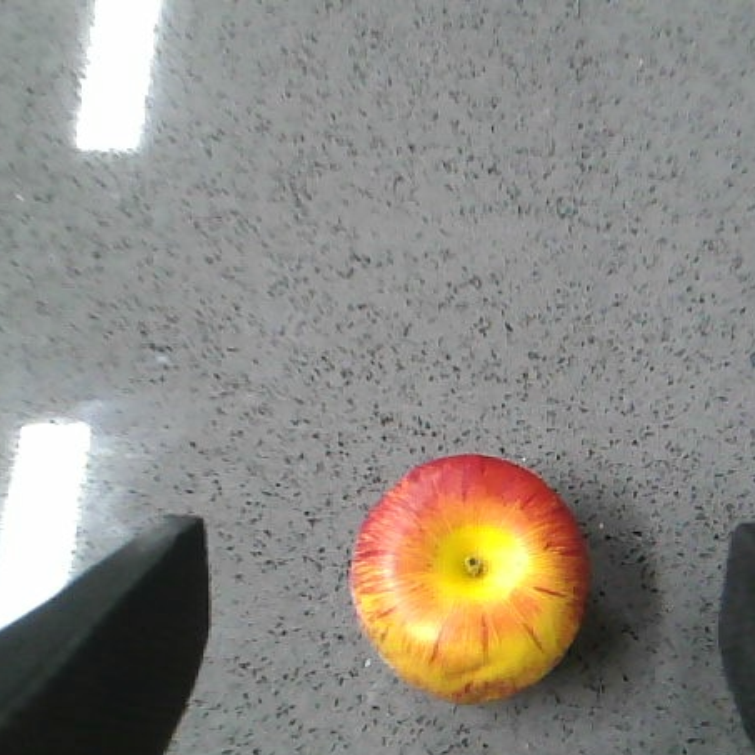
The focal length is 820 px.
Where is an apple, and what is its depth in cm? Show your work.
Position in the image: (469, 575)
Edge pixels: (387, 494), (556, 663)
Span in the image = sqrt((556 - 387)**2 + (663 - 494)**2) = 239 px
True span ~ 6.8 cm
Distance = focal length * true span / span in the image = 820 * 6.8 / 239 = 23.3 cm
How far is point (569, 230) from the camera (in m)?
0.344
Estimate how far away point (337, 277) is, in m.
0.338
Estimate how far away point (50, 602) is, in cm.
9.1
